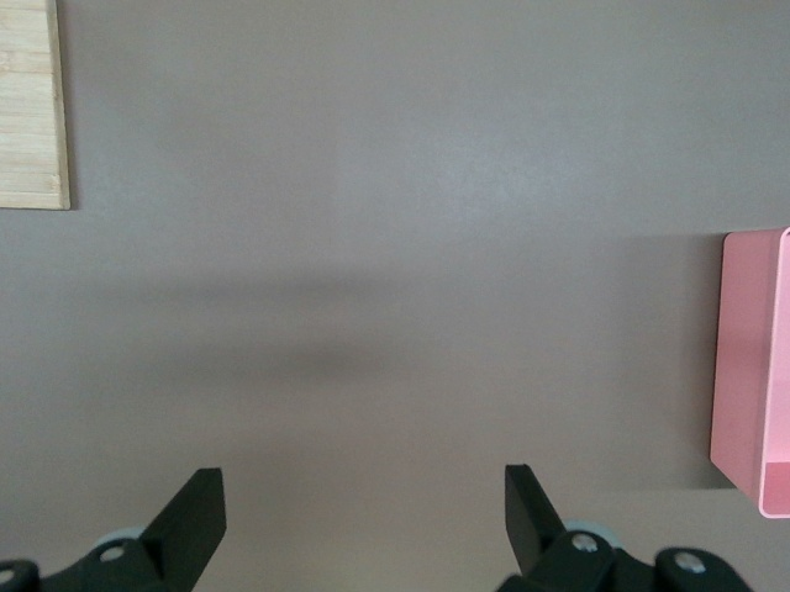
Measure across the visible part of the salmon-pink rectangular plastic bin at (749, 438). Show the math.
Actual size ≈ 30.5 cm
Edge pixels: (750, 231), (750, 497)
Size in pixels = 497 - 231 = 266 px
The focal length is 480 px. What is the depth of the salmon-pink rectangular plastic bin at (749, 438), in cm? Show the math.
Depth = focal length · actual size / size in pixels = 480 · 30.5 / 266 = 55.0 cm
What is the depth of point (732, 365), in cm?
56.8
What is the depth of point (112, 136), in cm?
56.8
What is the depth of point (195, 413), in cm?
62.4
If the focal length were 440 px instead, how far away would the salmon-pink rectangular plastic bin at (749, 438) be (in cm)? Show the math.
Depth = focal length · actual size / size in pixels = 440 · 30.5 / 266 = 50.5 cm
